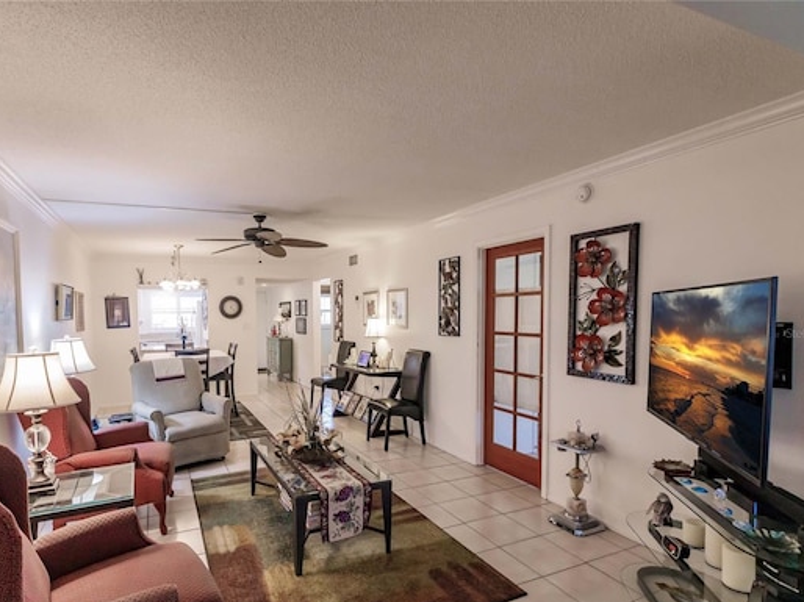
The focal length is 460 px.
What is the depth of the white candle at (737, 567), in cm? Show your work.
Endpoints: (736, 547), (736, 591)
True span ≈ 17.1 cm
Span in pixels = 591 - 547 = 44 px
Distance from the camera = focal length * true span / span in pixels = 460 * 17.1 / 44 = 178.8 cm
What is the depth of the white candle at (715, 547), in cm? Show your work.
Endpoints: (706, 524), (718, 569)
True span ≈ 19.0 cm
Span in pixels = sqrt((718 - 706)^2 + (569 - 524)^2) = 47 px
Distance from the camera = focal length * true span / span in pixels = 460 * 19.0 / 47 = 186.0 cm
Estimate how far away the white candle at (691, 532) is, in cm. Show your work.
Endpoints: (692, 517), (692, 548)
True span ≈ 13.4 cm
Span in pixels = 548 - 517 = 31 px
Distance from the camera = focal length * true span / span in pixels = 460 * 13.4 / 31 = 198.8 cm
